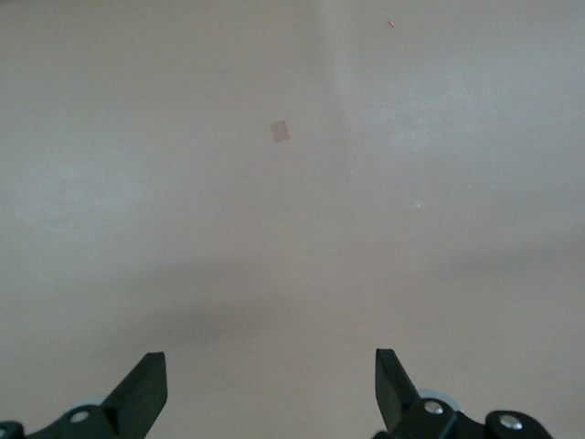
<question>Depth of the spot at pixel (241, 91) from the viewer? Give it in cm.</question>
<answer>54.0 centimetres</answer>
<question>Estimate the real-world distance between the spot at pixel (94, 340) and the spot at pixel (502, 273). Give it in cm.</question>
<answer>67.8 centimetres</answer>
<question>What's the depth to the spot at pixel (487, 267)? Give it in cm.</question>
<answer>56.2 centimetres</answer>
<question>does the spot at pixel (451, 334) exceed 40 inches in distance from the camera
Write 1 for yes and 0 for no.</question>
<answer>0</answer>
